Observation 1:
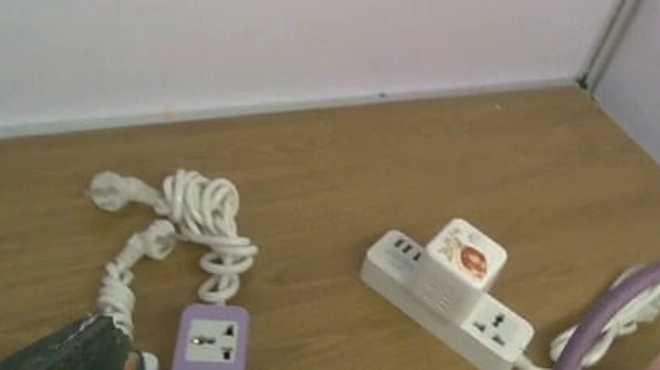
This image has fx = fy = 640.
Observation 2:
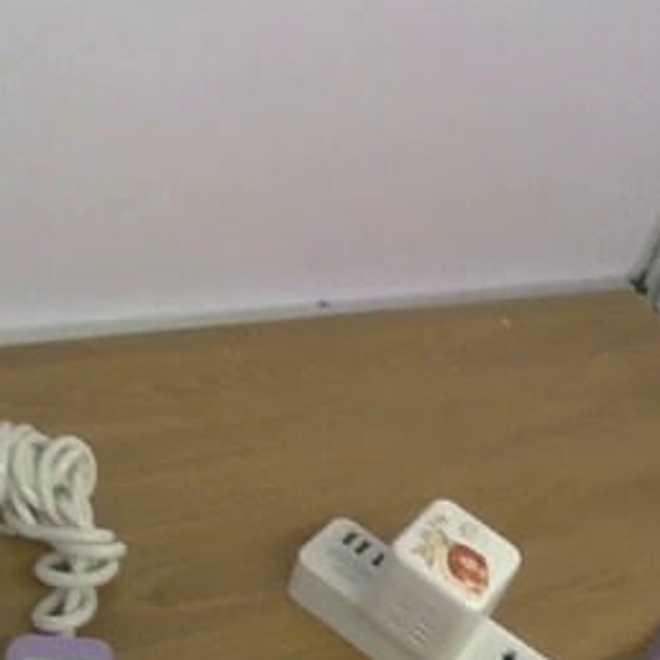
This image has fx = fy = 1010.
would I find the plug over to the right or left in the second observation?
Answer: right
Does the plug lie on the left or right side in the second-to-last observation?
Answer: right
